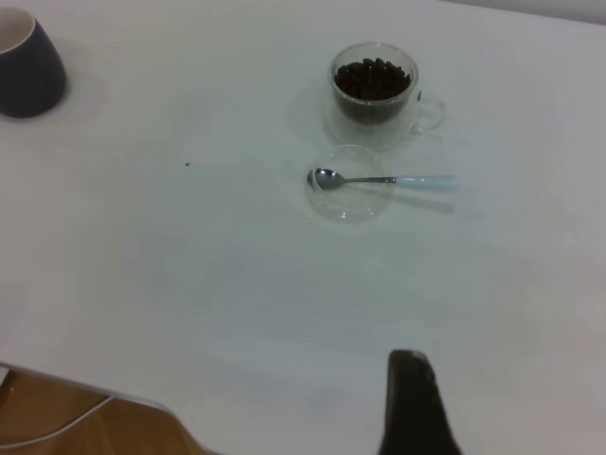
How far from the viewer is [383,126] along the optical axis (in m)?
0.587

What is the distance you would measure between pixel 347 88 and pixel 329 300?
0.214 meters

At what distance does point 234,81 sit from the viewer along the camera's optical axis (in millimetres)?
640

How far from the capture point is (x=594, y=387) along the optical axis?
463 millimetres

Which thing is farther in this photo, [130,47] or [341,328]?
[130,47]

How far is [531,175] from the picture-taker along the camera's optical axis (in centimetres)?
56.9

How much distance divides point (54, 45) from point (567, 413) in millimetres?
646

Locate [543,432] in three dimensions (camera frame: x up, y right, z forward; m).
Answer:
(-0.153, 0.188, 0.446)

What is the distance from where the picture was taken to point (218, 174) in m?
0.576

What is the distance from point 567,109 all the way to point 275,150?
31.0 cm

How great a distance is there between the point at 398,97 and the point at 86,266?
32.8 cm

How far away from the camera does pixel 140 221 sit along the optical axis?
55.0 centimetres

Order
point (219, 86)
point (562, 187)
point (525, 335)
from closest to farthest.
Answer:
point (525, 335)
point (562, 187)
point (219, 86)

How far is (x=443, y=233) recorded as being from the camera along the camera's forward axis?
53.8 cm

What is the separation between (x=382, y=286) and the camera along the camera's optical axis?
0.512 meters

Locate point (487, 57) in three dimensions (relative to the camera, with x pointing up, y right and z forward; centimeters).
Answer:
(19.7, 21.2, 65.2)

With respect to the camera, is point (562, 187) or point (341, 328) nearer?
point (341, 328)

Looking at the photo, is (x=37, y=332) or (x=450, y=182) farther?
(x=450, y=182)

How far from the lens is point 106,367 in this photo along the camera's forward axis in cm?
48.0

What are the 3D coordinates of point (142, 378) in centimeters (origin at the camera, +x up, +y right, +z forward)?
(-11.9, -12.7, 47.4)

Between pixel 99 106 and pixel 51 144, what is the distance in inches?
2.58

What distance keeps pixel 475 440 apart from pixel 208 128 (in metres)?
0.389

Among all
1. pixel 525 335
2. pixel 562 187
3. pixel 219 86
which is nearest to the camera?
pixel 525 335
